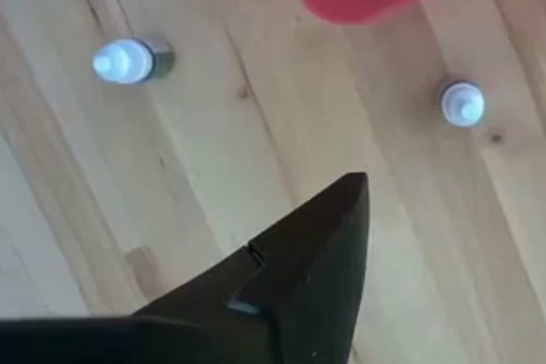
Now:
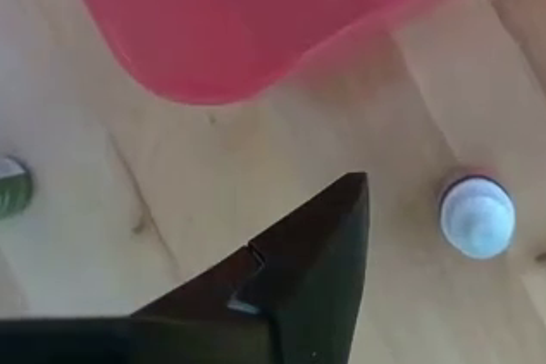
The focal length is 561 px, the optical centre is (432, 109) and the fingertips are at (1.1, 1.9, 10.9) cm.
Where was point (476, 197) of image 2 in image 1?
[464, 91]
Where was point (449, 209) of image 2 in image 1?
[448, 96]
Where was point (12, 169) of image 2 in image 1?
[165, 47]
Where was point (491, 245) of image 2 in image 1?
[470, 118]
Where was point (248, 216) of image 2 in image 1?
[316, 95]
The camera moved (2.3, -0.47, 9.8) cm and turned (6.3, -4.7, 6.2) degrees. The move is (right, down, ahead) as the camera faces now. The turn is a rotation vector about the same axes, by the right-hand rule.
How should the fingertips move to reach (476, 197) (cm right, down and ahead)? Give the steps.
Match in image 1: (464, 91)
Lens distortion: small
Corrected for the turn = (464, 91) rotated by (-6.3, 4.7, -6.2) degrees = (512, 147)
Disparity in y = 147 - 197 = -50 px
Pixels from centre = 147 - 109 = 38 px
Depth = (focal length × move down - pixels from centre × move ahead) / disparity = (561 × (-0.47) - 38 × 9.8) / (-50) = (-263.67 - 372.4) / (-50) = -636.07 / (-50) = 12.7 cm
Right of the camera = (x - centre x) × depth / focal length = (476 - 432) × 12.7 / 561 = 1.0 cm
Down from the camera = (y - centre y) × depth / focal length = (197 - 109) × 12.7 / 561 = 2.0 cm
From the fingertips = (right, down, depth) - fingertips = (1.0, 2.0, 12.7) - (1.1, 1.9, 10.9) = (-0.1, 0.1, 1.8) cm
Between the fingers? no
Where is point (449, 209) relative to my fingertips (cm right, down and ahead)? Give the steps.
Match in image 1: (448, 96)
Lens distortion: small
Corrected for the turn = (448, 96) rotated by (-6.3, 4.7, -6.2) degrees = (496, 154)
Disparity in y = 154 - 209 = -55 px
Pixels from centre = 154 - 109 = 45 px
Depth = (focal length × move down - pixels from centre × move ahead) / disparity = (561 × (-0.47) - 45 × 9.8) / (-55) = (-263.67 - 441) / (-55) = -704.67 / (-55) = 12.8 cm
Right of the camera = (x - centre x) × depth / focal length = (449 - 432) × 12.8 / 561 = 0.4 cm
Down from the camera = (y - centre y) × depth / focal length = (209 - 109) × 12.8 / 561 = 2.3 cm
From the fingertips = (right, down, depth) - fingertips = (0.4, 2.3, 12.8) - (1.1, 1.9, 10.9) = (-0.7, 0.4, 1.9) cm
Between the fingers? no
